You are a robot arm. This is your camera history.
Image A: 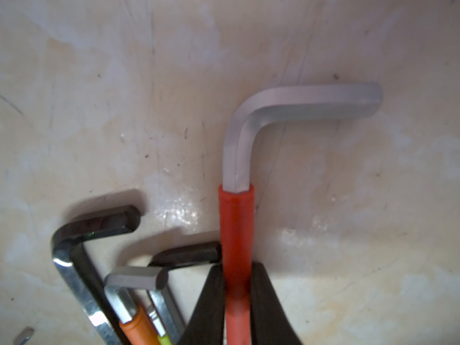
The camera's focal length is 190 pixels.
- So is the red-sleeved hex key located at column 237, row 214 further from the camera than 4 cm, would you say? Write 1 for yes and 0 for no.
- 1
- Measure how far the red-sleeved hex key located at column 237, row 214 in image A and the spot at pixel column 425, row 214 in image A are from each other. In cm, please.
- About 8.2 cm, straight-line.
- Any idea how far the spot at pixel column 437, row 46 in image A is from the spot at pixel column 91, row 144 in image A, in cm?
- The distance is about 13.2 cm.
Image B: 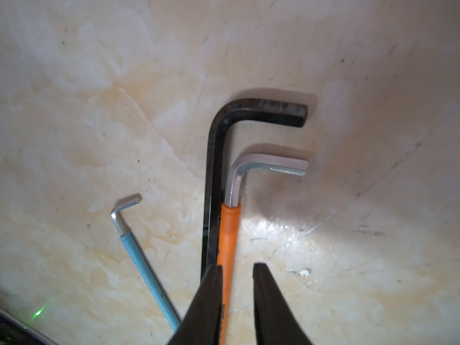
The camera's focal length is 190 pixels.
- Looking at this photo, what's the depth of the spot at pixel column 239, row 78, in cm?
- Roughly 10.0 cm from the viewpoint.
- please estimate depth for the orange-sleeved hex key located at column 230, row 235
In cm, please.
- I'd estimate 11.9 cm.
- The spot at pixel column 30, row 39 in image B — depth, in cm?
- Maybe 12.5 cm.
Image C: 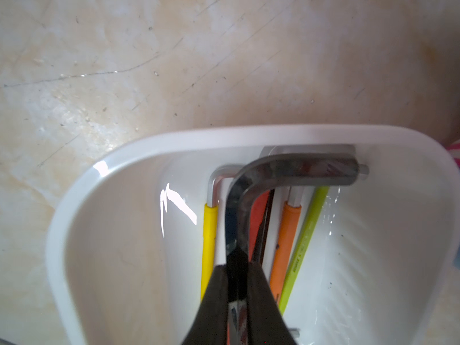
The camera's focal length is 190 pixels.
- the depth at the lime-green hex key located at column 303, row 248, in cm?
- It's roughly 15.1 cm from the lens.
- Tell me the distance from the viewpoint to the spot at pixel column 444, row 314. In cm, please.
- 20.7 cm.
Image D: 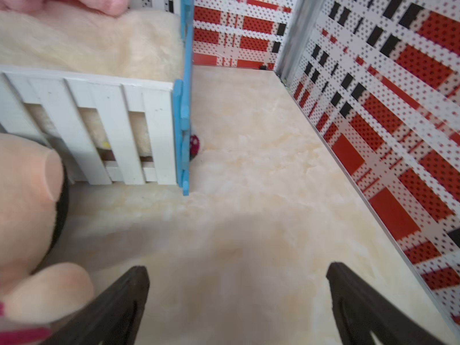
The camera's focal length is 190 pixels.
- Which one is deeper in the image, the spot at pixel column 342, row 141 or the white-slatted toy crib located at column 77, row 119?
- That's the spot at pixel column 342, row 141.
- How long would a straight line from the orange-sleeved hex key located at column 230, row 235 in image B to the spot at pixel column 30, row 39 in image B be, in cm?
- They're about 17.2 cm apart.
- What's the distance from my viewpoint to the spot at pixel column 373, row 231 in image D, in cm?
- Maybe 24.2 cm.
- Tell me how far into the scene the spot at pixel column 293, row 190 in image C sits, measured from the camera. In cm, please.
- Roughly 13.2 cm from the viewpoint.
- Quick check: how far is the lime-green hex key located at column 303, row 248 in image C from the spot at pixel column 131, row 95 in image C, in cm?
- Straight line: 15.5 cm.
